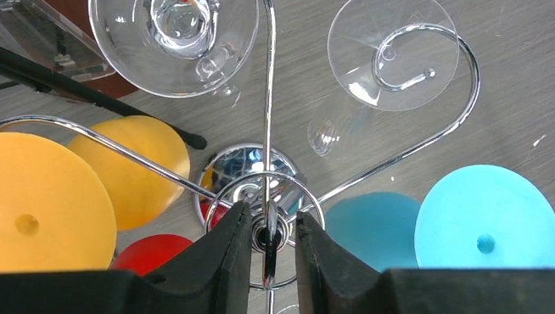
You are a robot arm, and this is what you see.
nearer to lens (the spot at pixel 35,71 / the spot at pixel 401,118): the spot at pixel 35,71
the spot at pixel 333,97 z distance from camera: 51.2 cm
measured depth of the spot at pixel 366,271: 8.1 cm
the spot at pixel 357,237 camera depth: 25.5 cm
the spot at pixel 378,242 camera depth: 23.8 cm
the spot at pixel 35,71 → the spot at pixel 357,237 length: 28.5 cm
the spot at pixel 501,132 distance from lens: 53.4 cm
